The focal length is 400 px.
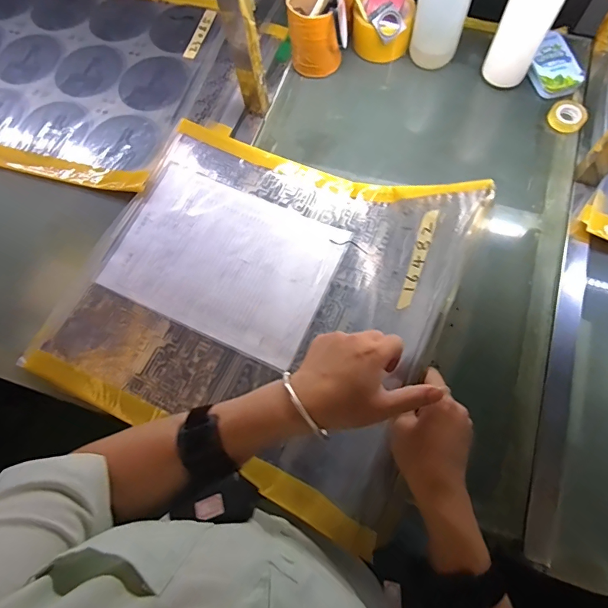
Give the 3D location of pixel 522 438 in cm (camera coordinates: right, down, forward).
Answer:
(25.8, 15.8, 47.0)

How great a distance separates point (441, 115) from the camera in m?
0.707

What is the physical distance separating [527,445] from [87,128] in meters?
0.780

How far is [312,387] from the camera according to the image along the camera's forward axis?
0.353m

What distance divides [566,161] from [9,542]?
749 mm

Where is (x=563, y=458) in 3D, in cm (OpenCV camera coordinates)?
(30.8, 18.3, 47.2)

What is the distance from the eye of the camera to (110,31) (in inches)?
28.33

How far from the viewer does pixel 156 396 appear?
51.0 centimetres

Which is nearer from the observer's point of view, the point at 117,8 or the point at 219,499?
the point at 219,499

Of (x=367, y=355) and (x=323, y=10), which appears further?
(x=323, y=10)

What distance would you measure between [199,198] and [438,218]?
34.4cm

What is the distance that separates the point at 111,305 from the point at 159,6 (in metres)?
0.580

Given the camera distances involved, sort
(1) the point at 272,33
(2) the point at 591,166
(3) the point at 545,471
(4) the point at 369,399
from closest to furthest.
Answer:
(4) the point at 369,399
(3) the point at 545,471
(2) the point at 591,166
(1) the point at 272,33

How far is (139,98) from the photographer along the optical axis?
665 mm

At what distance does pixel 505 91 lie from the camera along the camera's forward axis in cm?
64.1

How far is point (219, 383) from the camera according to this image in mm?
514

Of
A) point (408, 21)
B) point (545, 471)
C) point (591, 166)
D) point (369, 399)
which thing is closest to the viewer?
point (369, 399)

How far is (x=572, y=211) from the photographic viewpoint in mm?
565

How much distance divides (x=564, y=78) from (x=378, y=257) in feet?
1.367

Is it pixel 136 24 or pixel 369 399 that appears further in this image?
pixel 136 24

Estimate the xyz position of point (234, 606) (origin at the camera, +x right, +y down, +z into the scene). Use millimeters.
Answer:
(-42, 181, 242)

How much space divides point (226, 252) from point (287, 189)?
13.1 centimetres

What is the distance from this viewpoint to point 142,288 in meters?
0.559
